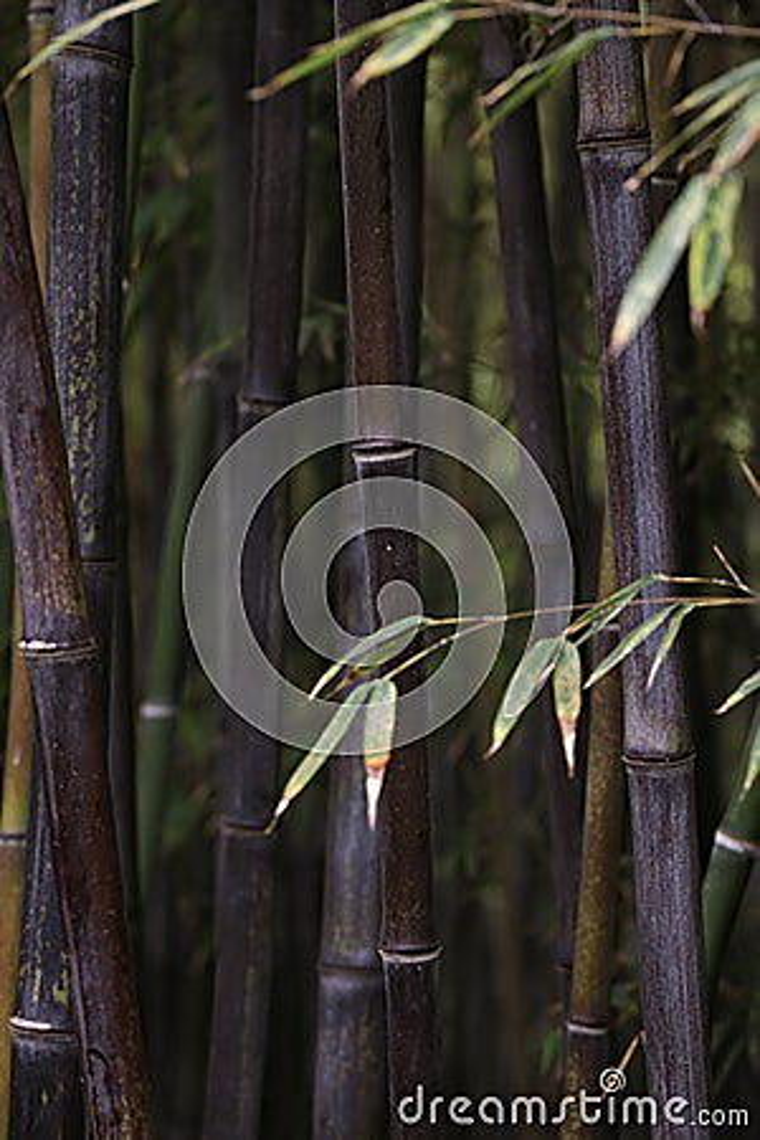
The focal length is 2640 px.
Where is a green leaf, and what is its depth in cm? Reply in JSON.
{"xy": [659, 262], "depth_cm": 104.1}
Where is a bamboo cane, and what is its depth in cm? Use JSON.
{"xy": [535, 399], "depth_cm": 160.5}
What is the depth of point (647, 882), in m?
1.37
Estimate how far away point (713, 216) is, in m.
1.05
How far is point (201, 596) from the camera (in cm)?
191.7
